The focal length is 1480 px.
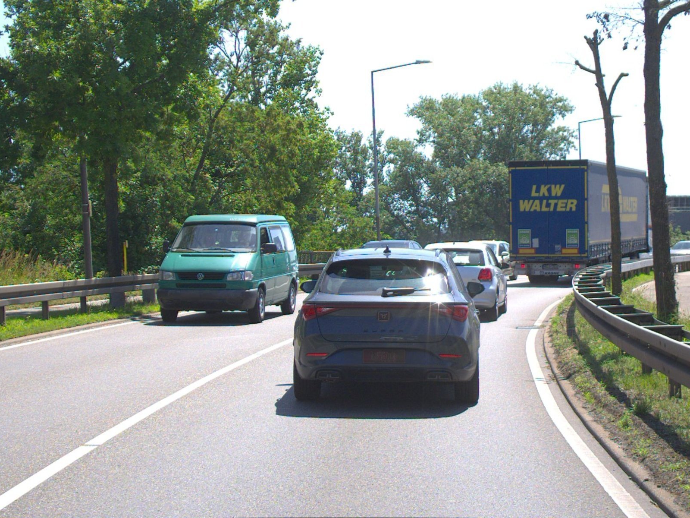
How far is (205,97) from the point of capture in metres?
32.1

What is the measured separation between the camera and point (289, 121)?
153 feet

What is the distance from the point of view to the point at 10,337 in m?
21.1

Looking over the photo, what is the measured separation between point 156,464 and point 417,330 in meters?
3.28

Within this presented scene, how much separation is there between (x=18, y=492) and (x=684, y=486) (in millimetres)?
4017

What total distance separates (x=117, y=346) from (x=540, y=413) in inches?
355

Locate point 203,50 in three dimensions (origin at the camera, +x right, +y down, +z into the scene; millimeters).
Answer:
(-2997, -4398, 31369)

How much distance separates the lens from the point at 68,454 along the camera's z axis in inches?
415

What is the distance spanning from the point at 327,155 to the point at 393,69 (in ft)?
35.9

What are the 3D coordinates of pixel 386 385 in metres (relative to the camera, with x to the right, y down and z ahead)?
(0.35, 1.08, 12.69)

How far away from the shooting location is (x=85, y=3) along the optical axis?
29027 millimetres

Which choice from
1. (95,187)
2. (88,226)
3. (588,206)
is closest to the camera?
(95,187)

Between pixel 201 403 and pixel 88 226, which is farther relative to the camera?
pixel 88 226

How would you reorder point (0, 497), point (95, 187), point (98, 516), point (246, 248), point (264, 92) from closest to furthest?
point (98, 516) → point (0, 497) → point (246, 248) → point (95, 187) → point (264, 92)

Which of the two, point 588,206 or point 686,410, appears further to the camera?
point 588,206

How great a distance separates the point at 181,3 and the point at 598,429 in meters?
19.7

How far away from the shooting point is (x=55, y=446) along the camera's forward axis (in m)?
10.8

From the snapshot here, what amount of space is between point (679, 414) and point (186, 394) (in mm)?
5141

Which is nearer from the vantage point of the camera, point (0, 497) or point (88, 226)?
point (0, 497)

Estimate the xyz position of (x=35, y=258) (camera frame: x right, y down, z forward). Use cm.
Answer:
(-776, -1, 3698)

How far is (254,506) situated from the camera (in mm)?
8589

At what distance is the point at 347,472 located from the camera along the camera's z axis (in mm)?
9804

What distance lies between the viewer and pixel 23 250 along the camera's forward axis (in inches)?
1775
